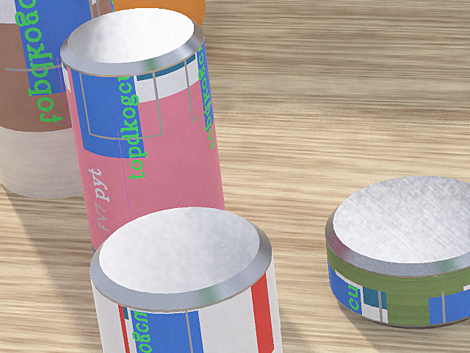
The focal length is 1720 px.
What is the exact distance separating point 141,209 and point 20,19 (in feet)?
0.431

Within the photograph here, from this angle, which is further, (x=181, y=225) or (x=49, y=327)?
(x=49, y=327)

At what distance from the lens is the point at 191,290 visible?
59.3cm

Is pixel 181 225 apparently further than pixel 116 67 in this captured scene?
No

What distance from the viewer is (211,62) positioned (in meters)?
1.032

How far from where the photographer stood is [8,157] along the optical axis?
0.907m

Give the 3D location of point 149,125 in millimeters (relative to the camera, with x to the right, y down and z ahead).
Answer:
(-38, -23, 770)

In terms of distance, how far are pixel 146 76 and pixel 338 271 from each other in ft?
0.406

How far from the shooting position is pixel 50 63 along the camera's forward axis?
870 millimetres

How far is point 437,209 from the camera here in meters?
0.791

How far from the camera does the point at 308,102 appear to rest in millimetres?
974

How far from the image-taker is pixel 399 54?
39.98 inches

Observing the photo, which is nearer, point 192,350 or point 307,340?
point 192,350

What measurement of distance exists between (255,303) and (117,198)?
0.651 feet

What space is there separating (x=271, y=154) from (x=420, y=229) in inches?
6.49

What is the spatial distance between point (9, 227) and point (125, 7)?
0.185 meters

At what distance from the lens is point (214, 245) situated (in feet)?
2.024

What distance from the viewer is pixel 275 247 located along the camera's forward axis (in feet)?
2.767

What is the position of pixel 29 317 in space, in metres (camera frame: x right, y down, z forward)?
(-0.097, 0.066, 0.812)

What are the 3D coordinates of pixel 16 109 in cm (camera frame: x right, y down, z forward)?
(-11.2, -3.5, 88.5)

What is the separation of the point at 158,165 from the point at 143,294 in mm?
190
